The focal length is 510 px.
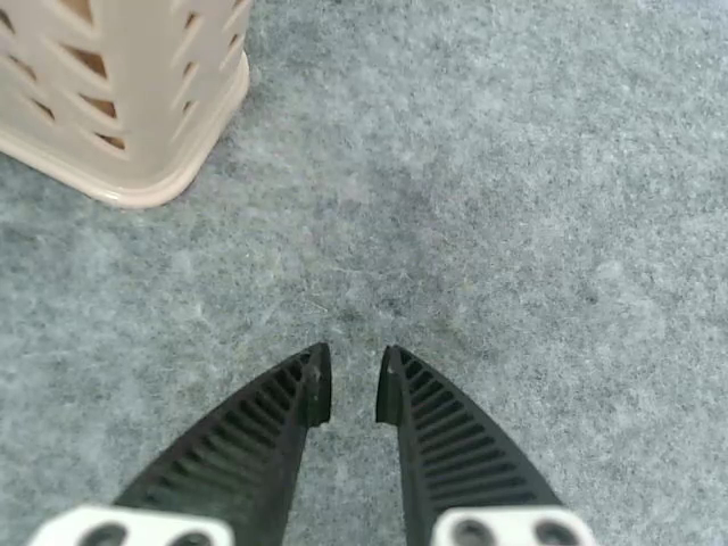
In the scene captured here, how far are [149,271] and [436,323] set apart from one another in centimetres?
9.2

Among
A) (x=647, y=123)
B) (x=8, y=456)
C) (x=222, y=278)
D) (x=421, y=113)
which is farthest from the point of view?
(x=647, y=123)

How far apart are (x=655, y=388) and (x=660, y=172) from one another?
0.099 meters

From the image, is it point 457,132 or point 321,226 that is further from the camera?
point 457,132

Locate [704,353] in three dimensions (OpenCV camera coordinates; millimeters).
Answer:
(136, 33, 213)

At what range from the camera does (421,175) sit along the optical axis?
0.191 metres

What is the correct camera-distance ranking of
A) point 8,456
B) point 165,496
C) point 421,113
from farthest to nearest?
point 421,113 → point 8,456 → point 165,496

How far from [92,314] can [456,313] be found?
0.113 m

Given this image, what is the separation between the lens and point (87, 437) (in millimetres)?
134

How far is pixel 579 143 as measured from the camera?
0.727 ft

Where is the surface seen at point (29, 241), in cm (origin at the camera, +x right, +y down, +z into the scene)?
(-9.5, -0.9, 14.2)

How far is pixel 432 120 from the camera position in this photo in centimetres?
19.9

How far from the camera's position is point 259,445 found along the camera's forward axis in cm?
9.4

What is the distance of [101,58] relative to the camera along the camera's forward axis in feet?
0.317

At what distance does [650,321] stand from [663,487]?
6.2 cm

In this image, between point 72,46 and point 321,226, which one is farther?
point 321,226

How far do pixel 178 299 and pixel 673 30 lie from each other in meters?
0.278

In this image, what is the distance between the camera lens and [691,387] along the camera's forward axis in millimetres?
205

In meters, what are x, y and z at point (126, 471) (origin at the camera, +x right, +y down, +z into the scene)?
(-0.065, 0.052, 0.135)

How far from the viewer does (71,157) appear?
139 mm

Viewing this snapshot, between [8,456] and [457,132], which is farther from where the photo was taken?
[457,132]

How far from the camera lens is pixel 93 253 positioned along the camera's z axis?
146 mm

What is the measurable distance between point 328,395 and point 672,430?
0.146 meters
